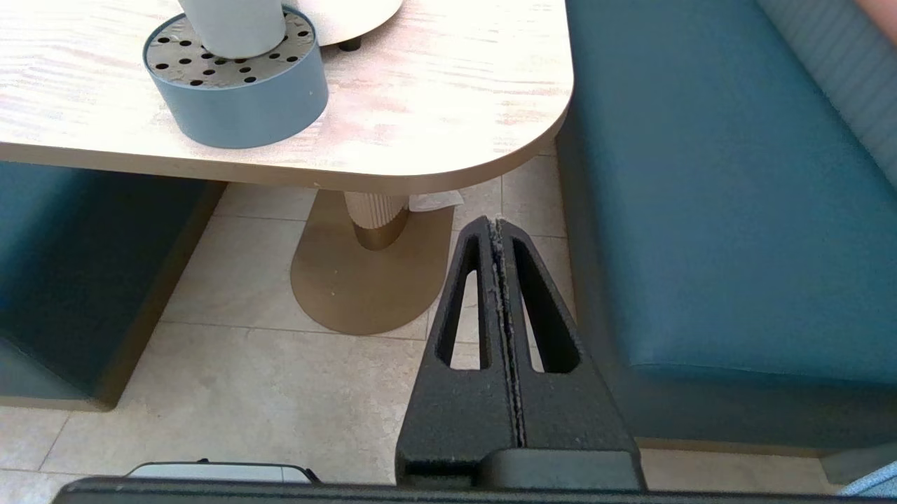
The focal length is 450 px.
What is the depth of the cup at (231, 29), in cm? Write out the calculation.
True size ~ 6.0 cm
Opposite edges: (194, 29), (286, 29)
Size in the image = 286 - 194 = 92 px
Distance = focal length * true size / size in the image = 450 * 6.0 / 92 = 29.3 cm
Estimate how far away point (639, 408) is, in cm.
69.5
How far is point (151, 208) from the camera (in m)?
0.935
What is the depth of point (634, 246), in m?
0.661
